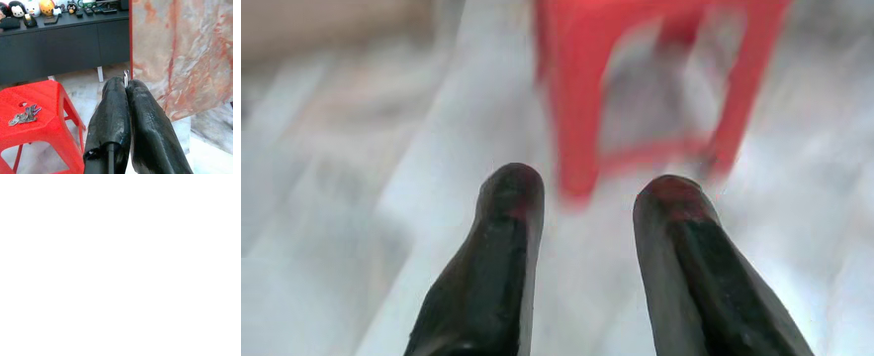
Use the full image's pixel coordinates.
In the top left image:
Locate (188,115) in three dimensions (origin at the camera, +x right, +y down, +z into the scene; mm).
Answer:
(349, 148, 710)

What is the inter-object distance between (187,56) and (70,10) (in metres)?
0.93

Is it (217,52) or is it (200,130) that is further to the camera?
(200,130)

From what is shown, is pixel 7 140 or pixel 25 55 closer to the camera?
pixel 7 140

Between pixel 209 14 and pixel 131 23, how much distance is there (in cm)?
24.2

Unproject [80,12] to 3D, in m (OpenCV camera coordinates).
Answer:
(-0.253, -0.519, 1.038)

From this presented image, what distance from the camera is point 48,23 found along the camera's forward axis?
916 mm

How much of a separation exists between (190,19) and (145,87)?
1.404 feet

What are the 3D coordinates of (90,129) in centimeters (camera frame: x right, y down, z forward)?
(-1.1, 1.8, 6.1)

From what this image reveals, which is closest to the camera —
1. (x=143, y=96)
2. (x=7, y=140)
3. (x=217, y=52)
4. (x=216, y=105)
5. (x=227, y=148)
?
(x=143, y=96)

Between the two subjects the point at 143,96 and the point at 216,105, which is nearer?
the point at 143,96

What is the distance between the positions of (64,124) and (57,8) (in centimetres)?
86.6

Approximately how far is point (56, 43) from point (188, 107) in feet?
2.80

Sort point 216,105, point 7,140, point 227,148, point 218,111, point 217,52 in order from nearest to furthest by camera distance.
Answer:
point 7,140
point 217,52
point 216,105
point 227,148
point 218,111

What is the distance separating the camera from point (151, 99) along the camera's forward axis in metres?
0.07

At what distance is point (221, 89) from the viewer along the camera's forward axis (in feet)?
2.21

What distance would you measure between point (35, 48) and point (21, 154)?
0.65 m

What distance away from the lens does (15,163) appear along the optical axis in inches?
31.50

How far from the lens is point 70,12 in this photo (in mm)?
1072

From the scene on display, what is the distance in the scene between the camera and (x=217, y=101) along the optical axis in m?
0.72

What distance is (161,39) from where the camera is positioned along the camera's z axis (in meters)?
0.42

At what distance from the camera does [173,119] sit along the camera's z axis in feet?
2.26

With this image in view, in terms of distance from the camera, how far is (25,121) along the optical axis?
48.1cm
